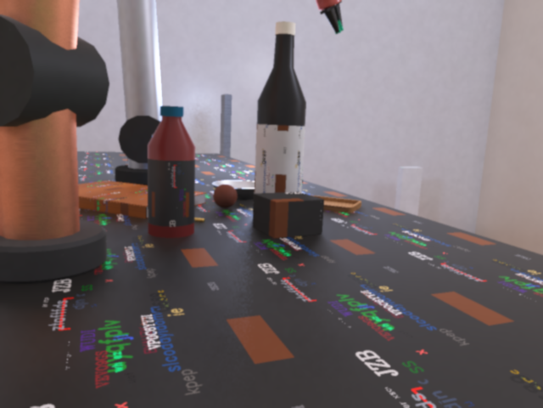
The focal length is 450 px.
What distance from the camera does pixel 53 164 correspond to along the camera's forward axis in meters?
0.422

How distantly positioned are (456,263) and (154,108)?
2.469 feet

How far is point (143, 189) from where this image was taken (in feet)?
2.790

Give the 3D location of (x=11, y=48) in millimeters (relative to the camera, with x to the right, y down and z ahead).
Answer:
(-216, -128, 373)

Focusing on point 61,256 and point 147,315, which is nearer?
point 147,315

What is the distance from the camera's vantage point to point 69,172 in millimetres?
437

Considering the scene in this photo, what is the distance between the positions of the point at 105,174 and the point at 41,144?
0.803m

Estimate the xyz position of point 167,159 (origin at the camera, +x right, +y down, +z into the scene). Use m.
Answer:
(-0.131, -0.056, 0.569)

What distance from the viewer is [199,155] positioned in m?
1.918

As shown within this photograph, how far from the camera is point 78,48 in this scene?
17.16 inches

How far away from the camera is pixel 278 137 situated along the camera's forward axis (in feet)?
2.206

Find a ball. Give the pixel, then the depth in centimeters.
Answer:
[225,195], 78.0 centimeters

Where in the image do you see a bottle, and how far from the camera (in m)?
[281, 121], 0.668 m

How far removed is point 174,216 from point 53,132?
7.91 inches

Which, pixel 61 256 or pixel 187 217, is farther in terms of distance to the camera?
pixel 187 217

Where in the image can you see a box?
(288,214)

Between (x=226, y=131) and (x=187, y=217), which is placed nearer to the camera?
(x=187, y=217)

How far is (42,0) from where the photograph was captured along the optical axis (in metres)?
0.390

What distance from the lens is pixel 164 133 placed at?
0.572m

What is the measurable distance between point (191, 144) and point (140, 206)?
16.6 centimetres
